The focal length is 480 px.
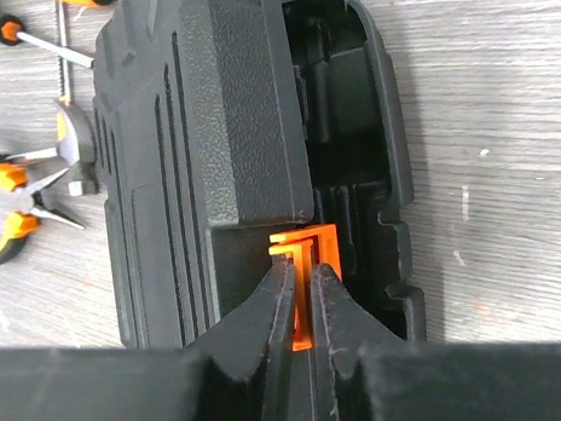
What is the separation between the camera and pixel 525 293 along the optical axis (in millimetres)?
206

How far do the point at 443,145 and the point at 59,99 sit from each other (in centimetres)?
29.0

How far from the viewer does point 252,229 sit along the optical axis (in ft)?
0.498

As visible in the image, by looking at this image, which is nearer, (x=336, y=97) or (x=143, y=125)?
(x=143, y=125)

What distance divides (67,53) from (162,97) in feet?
0.763

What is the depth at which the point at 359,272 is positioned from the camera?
0.713ft

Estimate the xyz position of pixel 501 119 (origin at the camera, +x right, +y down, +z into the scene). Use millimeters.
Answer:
(99, -41, 207)

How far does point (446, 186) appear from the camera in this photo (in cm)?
22.3

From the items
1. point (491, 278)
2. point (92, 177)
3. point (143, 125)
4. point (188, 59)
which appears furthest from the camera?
point (92, 177)

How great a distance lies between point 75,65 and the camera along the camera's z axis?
37.1 centimetres

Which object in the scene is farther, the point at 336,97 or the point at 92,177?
the point at 92,177

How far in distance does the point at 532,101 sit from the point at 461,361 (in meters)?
0.202

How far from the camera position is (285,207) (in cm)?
15.0

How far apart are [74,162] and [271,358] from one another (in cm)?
31.6

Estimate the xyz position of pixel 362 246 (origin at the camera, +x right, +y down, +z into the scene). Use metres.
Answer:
(0.038, 0.016, 0.217)

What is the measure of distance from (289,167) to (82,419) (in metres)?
0.126

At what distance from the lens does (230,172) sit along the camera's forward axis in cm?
14.5

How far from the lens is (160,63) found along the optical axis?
6.82 inches

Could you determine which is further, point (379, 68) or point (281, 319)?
point (379, 68)

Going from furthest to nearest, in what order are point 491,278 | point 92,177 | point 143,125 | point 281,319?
point 92,177 > point 491,278 > point 143,125 > point 281,319

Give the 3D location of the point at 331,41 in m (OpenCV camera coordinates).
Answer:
(0.024, -0.079, 0.221)

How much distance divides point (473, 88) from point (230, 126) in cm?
12.7

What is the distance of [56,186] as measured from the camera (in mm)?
395
